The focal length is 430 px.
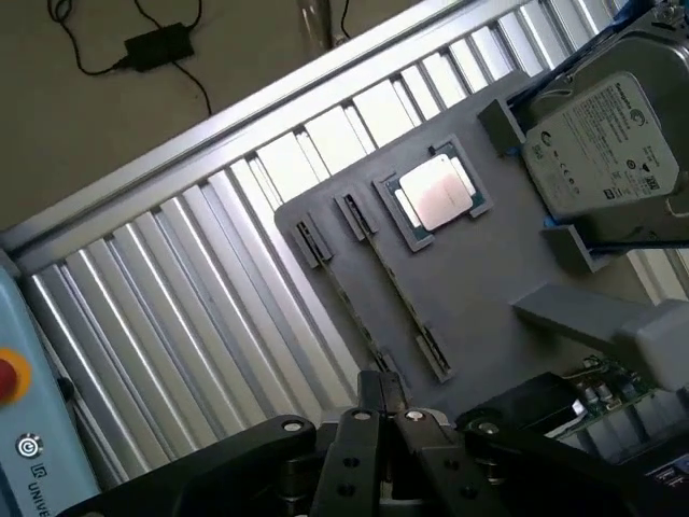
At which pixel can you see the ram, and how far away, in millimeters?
[354, 313], 301 millimeters

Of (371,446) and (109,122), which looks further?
(109,122)

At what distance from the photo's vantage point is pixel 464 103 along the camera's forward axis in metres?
0.298

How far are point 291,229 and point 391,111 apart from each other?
11.4 centimetres

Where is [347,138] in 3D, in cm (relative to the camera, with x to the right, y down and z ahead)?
(0.3, -9.0, 30.7)

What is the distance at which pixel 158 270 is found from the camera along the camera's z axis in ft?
1.023

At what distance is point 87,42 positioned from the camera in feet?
3.725

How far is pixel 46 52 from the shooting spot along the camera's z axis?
3.738ft

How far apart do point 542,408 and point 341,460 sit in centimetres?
19.5

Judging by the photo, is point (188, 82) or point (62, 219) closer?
point (62, 219)

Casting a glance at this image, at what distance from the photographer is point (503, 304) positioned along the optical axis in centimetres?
30.2

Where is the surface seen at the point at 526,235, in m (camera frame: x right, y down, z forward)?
(0.130, -0.020, 0.300)

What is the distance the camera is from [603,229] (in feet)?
0.823

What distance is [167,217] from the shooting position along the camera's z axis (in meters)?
0.310

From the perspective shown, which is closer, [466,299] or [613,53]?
[613,53]

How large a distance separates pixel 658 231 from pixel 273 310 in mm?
239

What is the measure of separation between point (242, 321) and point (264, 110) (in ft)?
0.508

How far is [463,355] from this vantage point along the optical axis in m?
0.303

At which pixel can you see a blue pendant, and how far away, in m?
(27,431), 0.272 m
